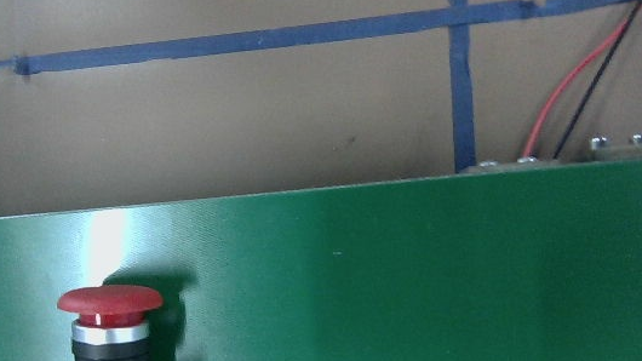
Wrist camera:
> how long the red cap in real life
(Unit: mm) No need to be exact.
38
